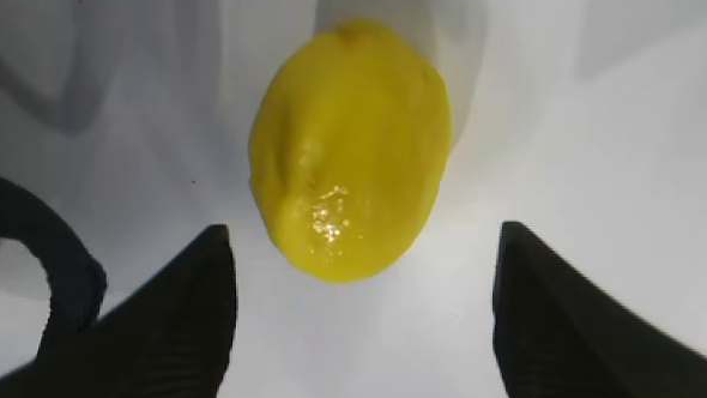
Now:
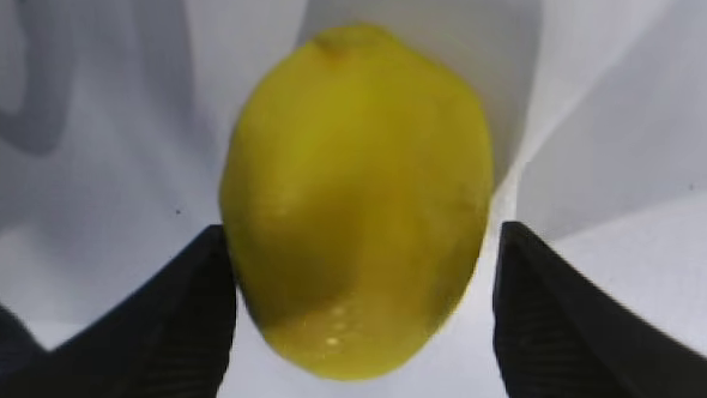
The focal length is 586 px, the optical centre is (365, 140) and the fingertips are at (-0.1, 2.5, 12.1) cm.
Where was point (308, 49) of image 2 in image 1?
[327, 35]
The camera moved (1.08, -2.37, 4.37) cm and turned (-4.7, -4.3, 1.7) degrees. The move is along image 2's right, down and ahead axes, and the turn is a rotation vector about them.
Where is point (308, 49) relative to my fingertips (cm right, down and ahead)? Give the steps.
Same point in image 1: (327, 35)
Lens distortion: small
Without the rotation = (327, 35) rotated by (4.7, 4.3, -1.7) degrees = (367, -15)
Shift in y = -15 - 49 = -64 px
Pixels from centre = -15 - 140 = -155 px
Depth = (focal length * move down - pixels from centre * move ahead) / shift = (586 * (-2.37) - (-155) * 4.37) / (-64) = (-1388.82 - (-677.35)) / (-64) = -711.47 / (-64) = 11.1 cm
Right of the camera = (x - centre x) * depth / focal length = (308 - 365) * 11.1 / 586 = -1.1 cm
Down from the camera = (y - centre y) * depth / focal length = (49 - 140) * 11.1 / 586 = -1.7 cm
Offset = (right, down, depth) - fingertips = (-1.1, -1.7, 11.1) - (-0.1, 2.5, 12.1) = (-1.0, -4.2, -1.0) cm
Between the fingers? no
